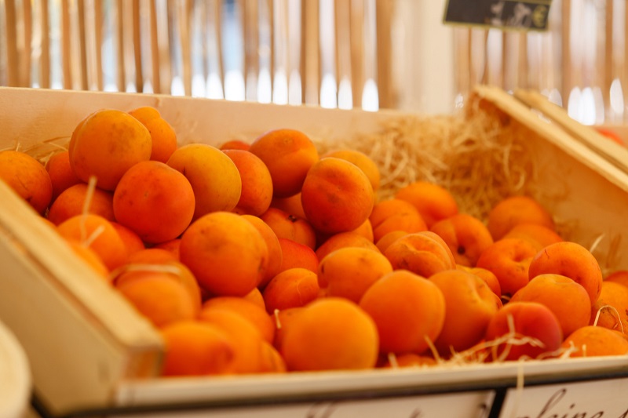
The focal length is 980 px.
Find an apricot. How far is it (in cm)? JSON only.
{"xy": [330, 337], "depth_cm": 50.9}
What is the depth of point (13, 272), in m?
0.512
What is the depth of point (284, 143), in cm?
72.7
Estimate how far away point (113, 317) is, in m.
0.471
